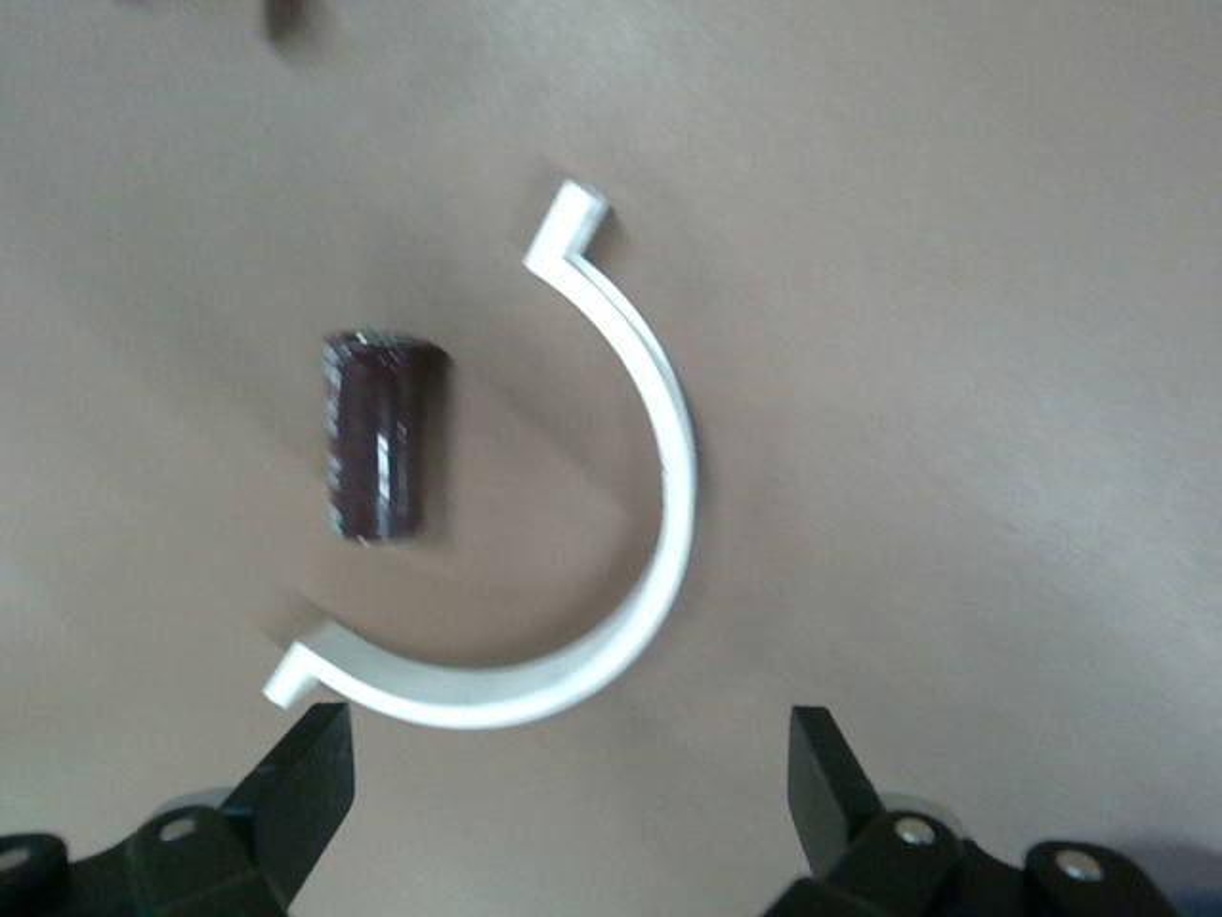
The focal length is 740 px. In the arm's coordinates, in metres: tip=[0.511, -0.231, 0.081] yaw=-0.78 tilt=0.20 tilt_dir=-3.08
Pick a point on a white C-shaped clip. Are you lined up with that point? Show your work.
White C-shaped clip: pixel (655, 595)
Going straight down, the gripper lands at: (619, 597)
Gap right in the image ≈ 0.013 m
Gap up in the image ≈ 0.008 m
Image right, in the arm's axes = (cos(yaw), sin(yaw)) = (cos(-0.78), sin(-0.78)) = (0.711, -0.703)
Image up, in the arm's axes = (-sin(yaw), cos(yaw)) = (0.703, 0.711)
Move = gap right × image right + gap up × image up = 0.013 × (0.711, -0.703) + 0.008 × (0.703, 0.711) = (0.015, -0.003) m
New position = tip + move = (0.511, -0.231) + (0.015, -0.003) = (0.526, -0.234) m
Length of the move = √(0.015² + (-0.003)²) = 0.015 m
Lined up (within 0.02 m)? 0.015 < 0.02, so yes
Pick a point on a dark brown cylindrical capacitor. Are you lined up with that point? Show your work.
Dark brown cylindrical capacitor: pixel (382, 438)
Going straight down, the gripper lands at: (619, 597)
Gap right in the image ≈ -0.068 m
Gap up in the image ≈ 0.056 m
Image right, in the arm's axes = (cos(yaw), sin(yaw)) = (cos(-0.78), sin(-0.78)) = (0.711, -0.703)
Image up, in the arm's axes = (-sin(yaw), cos(yaw)) = (0.703, 0.711)
Move = gap right × image right + gap up × image up = -0.068 × (0.711, -0.703) + 0.056 × (0.703, 0.711) = (-0.009, 0.088) m
New position = tip + move = (0.511, -0.231) + (-0.009, 0.088) = (0.502, -0.143) m
Length of the move = √((-0.009)² + 0.088²) = 0.088 m
Lined up (within 0.02 m)? 0.088 ≥ 0.02, so no
